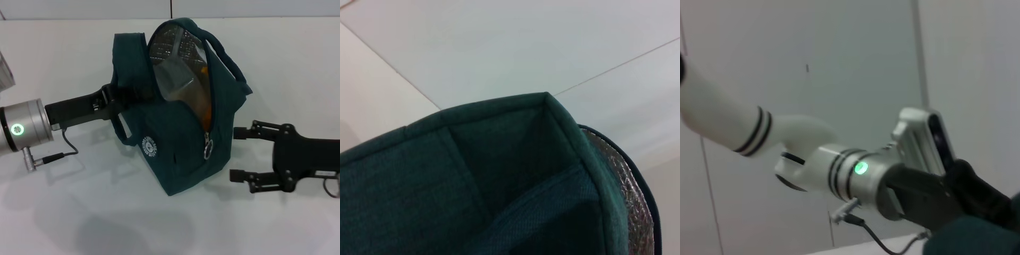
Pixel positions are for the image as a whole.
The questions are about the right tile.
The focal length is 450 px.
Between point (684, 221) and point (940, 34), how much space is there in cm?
106.6

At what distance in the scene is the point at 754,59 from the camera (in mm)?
1556

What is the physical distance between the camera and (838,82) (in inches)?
60.90

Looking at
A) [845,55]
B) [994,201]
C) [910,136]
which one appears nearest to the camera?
[994,201]

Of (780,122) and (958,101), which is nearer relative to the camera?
(780,122)

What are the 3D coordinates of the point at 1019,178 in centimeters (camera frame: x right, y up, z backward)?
(37.0, -11.1, -97.3)

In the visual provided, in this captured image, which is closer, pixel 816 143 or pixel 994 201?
pixel 994 201

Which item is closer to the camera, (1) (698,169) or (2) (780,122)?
(2) (780,122)

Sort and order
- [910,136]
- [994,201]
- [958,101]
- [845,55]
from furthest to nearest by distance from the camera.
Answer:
[845,55], [958,101], [910,136], [994,201]

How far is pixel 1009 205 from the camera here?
0.34m

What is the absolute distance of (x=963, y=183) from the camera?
0.35 metres

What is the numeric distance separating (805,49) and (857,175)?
3.704 ft

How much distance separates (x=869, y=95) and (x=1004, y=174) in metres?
0.62

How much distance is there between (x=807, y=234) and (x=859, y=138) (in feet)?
1.28

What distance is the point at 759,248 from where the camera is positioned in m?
1.61

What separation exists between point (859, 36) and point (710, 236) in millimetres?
866

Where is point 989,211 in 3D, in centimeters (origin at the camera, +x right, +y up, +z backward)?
(10.4, -6.3, -33.4)

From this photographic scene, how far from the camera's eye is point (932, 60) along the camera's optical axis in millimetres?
1406

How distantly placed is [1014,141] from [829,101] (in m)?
0.73

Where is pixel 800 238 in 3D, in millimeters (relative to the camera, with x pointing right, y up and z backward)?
(-176, -397, -1606)

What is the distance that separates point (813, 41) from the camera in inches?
60.55

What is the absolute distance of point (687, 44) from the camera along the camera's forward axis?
1.57 m

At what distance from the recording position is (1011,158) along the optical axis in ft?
3.26
